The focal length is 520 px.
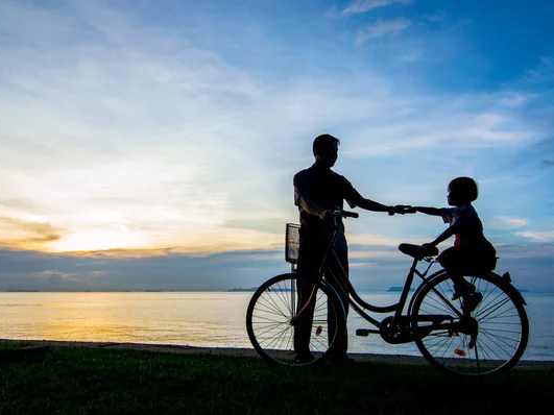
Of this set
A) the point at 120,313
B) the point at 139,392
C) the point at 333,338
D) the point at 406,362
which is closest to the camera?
the point at 139,392

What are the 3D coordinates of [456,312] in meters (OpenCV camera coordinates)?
(1.69, 0.99, 4.88)

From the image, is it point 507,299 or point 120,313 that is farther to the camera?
point 120,313

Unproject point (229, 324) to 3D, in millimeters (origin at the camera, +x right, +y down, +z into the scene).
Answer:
(-3411, 8366, 37276)

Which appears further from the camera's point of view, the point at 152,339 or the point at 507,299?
the point at 152,339

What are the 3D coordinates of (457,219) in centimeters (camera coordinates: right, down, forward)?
(173, 12, 497)

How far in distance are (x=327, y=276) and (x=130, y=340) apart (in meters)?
19.8

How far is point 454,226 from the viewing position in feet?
16.3

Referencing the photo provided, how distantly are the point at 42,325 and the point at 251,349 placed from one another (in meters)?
33.2

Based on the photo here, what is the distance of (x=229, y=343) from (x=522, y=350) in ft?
58.5

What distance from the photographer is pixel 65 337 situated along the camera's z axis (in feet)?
81.2

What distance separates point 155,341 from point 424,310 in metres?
19.5

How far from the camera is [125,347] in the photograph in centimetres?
852

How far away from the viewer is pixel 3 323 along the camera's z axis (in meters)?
37.5

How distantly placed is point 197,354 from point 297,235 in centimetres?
251

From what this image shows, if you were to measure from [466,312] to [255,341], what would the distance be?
2.24m

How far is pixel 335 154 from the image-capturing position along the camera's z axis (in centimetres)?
598

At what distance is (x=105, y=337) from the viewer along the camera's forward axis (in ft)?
82.9

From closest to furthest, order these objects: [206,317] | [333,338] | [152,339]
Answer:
[333,338], [152,339], [206,317]

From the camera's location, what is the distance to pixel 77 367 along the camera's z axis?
587 cm

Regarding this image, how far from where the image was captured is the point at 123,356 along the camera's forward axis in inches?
282

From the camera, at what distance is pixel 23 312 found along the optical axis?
63189mm
